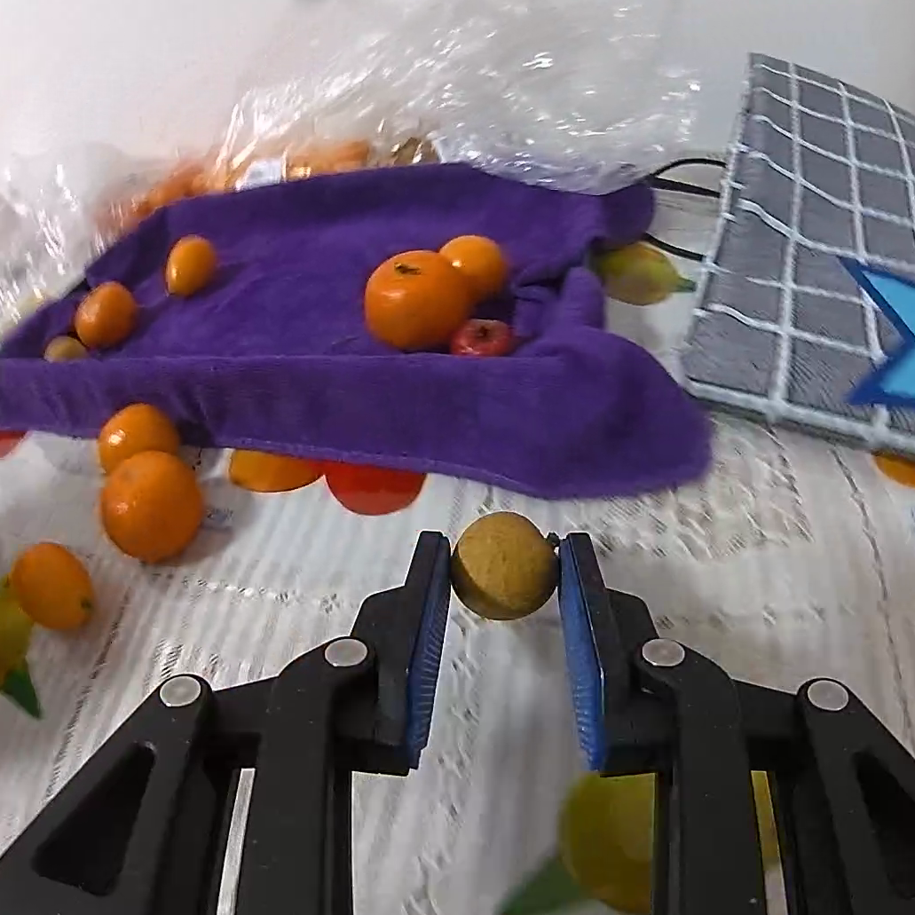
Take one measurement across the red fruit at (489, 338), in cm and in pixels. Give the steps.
Real span ≈ 2.3 cm
Endpoints: (453, 338), (513, 338)
Span in pixels = 513 - 453 = 60 px
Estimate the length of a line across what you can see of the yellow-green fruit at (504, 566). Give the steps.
Real span ≈ 2.4 cm
Endpoints: (504, 512), (504, 619)
Span in pixels = 619 - 512 = 107 px
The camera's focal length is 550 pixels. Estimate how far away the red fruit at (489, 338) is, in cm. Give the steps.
Depth = focal length × real span / span in pixels = 550 × 2.3 / 60 = 21.1 cm
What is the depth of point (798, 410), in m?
0.167
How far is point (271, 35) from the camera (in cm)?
41.0
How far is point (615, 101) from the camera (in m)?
0.290
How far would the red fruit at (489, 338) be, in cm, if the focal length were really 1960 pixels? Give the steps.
Depth = focal length × real span / span in pixels = 1960 × 2.3 / 60 = 75.1 cm
